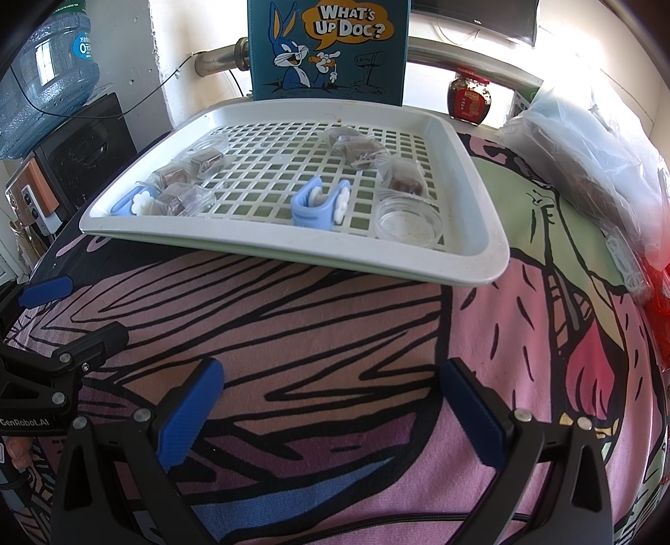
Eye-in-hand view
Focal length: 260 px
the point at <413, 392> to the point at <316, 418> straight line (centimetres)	4.4
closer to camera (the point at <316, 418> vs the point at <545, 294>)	point at <316, 418>
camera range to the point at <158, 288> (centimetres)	14.0
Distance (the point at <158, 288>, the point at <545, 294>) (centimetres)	25.9
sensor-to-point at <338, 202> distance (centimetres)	14.1
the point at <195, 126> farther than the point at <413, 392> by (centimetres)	15.4
